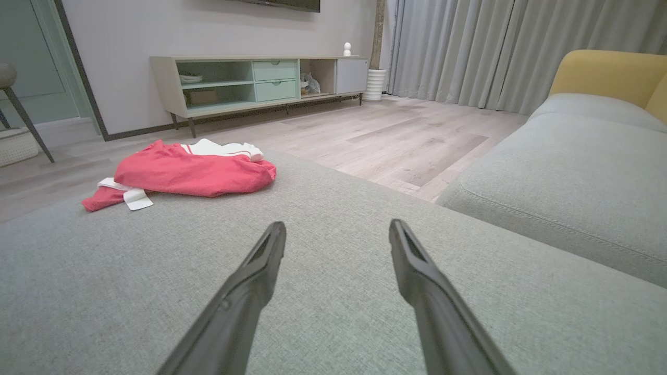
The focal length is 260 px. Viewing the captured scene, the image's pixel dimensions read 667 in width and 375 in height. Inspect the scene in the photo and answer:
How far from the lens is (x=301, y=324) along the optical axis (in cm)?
18.0

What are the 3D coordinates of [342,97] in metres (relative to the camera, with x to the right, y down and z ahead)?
(0.103, -1.417, 3.280)

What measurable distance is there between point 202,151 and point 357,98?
3.196 m

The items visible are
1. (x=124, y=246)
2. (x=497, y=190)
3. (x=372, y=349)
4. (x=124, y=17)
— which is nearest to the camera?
(x=372, y=349)

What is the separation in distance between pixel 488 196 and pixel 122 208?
0.568 m

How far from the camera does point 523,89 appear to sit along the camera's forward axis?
109.08 inches

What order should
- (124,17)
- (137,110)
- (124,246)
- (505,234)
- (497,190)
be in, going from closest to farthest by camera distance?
(124,246), (505,234), (497,190), (124,17), (137,110)

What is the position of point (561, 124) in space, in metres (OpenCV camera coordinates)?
(0.783, -0.290, 0.858)

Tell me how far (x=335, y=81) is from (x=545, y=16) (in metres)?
2.196

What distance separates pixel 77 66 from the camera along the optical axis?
1463 millimetres

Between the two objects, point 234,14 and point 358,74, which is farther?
point 358,74

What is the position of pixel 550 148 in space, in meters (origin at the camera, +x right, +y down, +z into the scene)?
(0.527, -0.147, 0.611)

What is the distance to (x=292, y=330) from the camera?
176mm

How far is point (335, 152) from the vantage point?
160.9cm

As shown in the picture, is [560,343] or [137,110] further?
[137,110]

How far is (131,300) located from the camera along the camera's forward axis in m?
0.200

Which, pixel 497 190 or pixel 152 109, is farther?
pixel 152 109

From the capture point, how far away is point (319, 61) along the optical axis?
2575 mm

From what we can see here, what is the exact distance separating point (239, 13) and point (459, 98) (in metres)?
2.636

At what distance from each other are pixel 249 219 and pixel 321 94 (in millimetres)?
2550

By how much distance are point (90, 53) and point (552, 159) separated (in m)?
2.335

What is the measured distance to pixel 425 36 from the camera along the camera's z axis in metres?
3.223

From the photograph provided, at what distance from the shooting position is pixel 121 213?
31.1 centimetres
